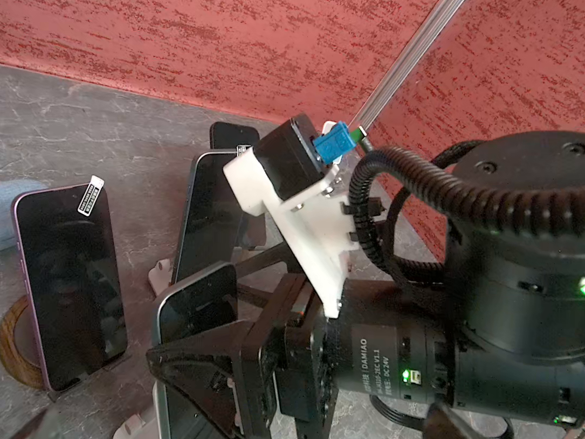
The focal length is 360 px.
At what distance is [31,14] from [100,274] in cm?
44.4

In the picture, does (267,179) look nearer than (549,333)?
No

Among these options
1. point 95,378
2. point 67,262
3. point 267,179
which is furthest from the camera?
point 95,378

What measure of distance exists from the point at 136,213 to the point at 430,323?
0.384 metres

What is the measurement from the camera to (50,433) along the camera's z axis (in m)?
0.081

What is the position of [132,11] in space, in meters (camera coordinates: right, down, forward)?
(-0.257, -0.311, 0.550)

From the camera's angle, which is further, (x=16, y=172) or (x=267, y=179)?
(x=16, y=172)

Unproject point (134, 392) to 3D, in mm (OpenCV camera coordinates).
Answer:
(-148, 150, 321)

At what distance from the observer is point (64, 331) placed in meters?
0.260

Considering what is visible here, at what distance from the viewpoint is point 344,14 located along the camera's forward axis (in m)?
0.758

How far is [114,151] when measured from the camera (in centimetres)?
50.0

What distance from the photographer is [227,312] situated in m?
0.255

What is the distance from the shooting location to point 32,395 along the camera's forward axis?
0.893ft

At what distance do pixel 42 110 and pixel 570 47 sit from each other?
0.894 metres

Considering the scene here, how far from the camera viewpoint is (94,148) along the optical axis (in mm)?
480

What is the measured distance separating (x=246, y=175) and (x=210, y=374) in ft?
0.329

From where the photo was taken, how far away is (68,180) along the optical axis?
424mm

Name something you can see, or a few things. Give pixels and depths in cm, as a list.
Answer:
- phone (198,306): 22.6 cm
